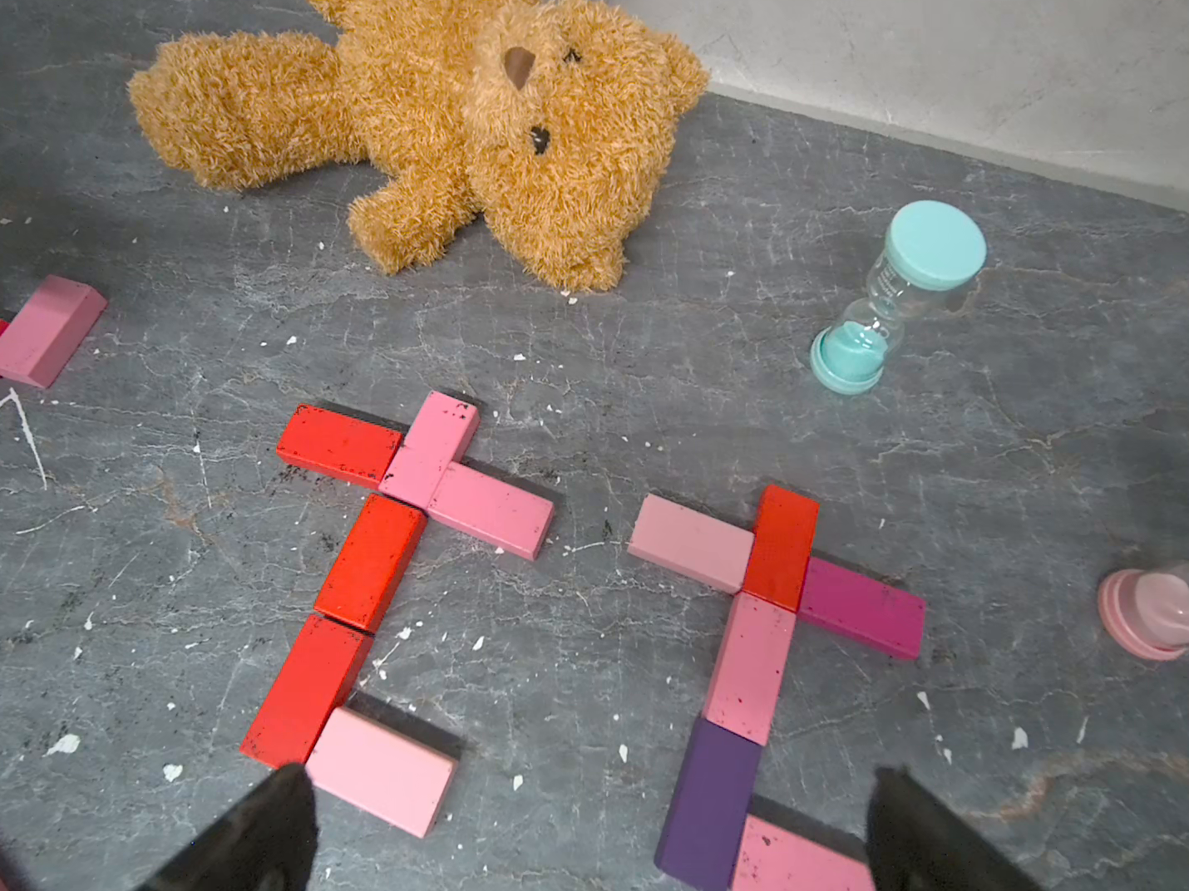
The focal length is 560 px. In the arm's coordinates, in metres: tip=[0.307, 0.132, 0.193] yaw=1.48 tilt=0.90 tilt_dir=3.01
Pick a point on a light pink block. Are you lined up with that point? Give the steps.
Light pink block: at (371, 765)
Where the gripper would land if it went straight down: (581, 766)
Error right in the picture ≈ -0.092 m
Error up in the picture ≈ 0.001 m
Picture right, in the arm's axes = (cos(yaw), sin(yaw)) = (cos(1.48), sin(1.48)) = (0.091, 0.996)
Picture up, in the arm's axes = (-sin(yaw), cos(yaw)) = (-0.996, 0.091)
Move = error right × picture right + error up × picture up = -0.092 × (0.091, 0.996) + 0.001 × (-0.996, 0.091) = (-0.009, -0.092) m
New position = tip + move = (0.307, 0.132) + (-0.009, -0.092) = (0.298, 0.040) m
Length of the move = √((-0.009)² + (-0.092)²) = 0.092 m
Lined up (within 0.02 m)? 0.092 ≥ 0.02, so no
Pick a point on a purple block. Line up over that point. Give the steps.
Purple block: at (698, 852)
Where the gripper would land if it went straight down: (581, 766)
Error right in the picture ≈ 0.050 m
Error up in the picture ≈ -0.030 m
Picture right, in the arm's axes = (cos(yaw), sin(yaw)) = (cos(1.48), sin(1.48)) = (0.091, 0.996)
Picture up, in the arm's axes = (-sin(yaw), cos(yaw)) = (-0.996, 0.091)
Move = error right × picture right + error up × picture up = 0.050 × (0.091, 0.996) + (-0.030) × (-0.996, 0.091) = (0.034, 0.047) m
New position = tip + move = (0.307, 0.132) + (0.034, 0.047) = (0.341, 0.179) m
Length of the move = √(0.034² + 0.047²) = 0.058 m
Lined up before the move (within 0.02 m)? 0.058 ≥ 0.02, so no
